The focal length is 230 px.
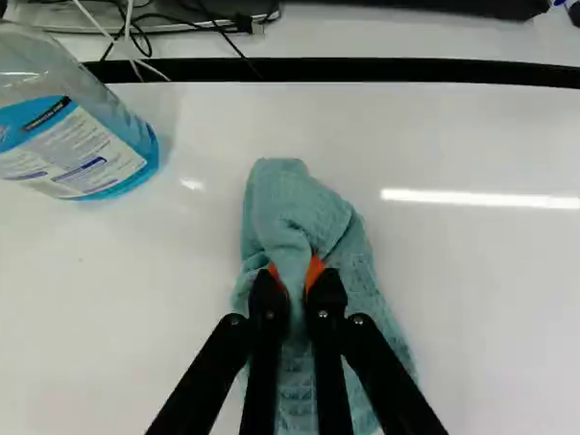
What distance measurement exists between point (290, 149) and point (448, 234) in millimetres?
175

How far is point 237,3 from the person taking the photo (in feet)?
0.857

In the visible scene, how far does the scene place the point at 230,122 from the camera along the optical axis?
24.8 cm

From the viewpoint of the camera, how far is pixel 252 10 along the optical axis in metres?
0.259

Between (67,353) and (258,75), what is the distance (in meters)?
0.338

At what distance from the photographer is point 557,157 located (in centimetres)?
22.2

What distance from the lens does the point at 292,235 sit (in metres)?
0.139

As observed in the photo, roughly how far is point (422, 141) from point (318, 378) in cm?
23.7

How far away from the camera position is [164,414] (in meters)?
0.082

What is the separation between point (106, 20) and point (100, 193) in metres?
0.217

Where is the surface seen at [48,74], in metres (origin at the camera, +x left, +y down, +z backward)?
(0.141, -0.083, -0.133)

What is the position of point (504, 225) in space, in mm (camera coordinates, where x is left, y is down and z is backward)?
(-204, 7, -211)

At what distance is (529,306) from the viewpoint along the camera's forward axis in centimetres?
19.3

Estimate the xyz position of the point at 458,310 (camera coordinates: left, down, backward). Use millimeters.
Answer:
(-150, 83, -197)

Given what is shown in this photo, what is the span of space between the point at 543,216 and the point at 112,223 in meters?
0.422

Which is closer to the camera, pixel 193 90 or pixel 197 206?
pixel 197 206

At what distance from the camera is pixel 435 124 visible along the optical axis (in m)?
0.237

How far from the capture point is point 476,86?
0.244m

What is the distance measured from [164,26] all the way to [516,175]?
40.7 centimetres

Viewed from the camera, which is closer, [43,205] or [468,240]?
[468,240]
